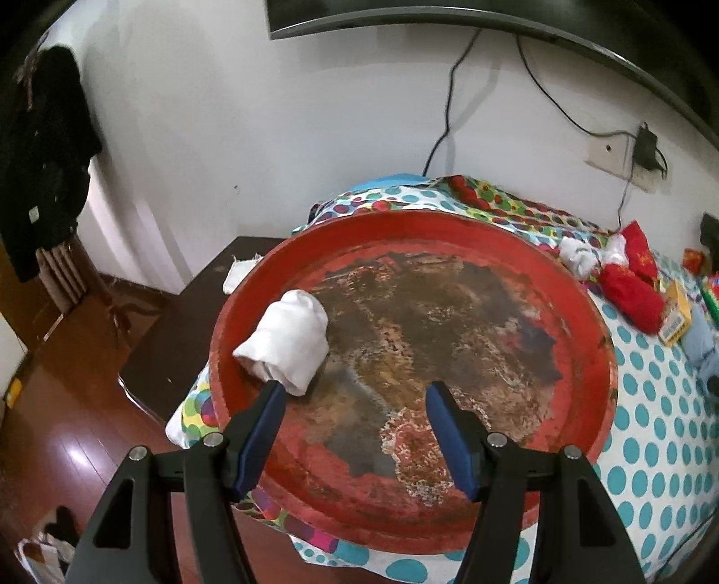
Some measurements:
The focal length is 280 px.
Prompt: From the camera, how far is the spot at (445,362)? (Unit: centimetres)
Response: 20.2 centimetres.

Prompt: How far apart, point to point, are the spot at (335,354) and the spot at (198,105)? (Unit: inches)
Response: 26.3 inches.

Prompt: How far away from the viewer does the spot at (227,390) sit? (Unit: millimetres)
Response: 163 millimetres.

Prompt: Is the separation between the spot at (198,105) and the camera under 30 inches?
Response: Yes.

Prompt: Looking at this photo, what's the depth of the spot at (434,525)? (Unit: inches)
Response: 4.6 inches.

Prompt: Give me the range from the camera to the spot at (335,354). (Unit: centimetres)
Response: 21.6 centimetres.

